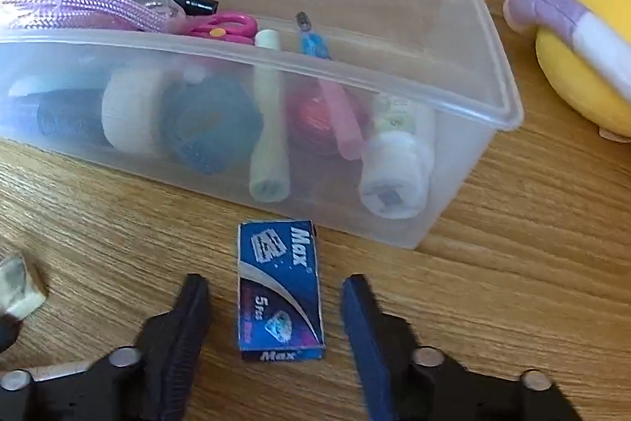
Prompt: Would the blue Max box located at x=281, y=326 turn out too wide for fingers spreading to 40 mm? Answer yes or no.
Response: no

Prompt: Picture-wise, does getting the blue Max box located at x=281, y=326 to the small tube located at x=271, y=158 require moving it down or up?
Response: up

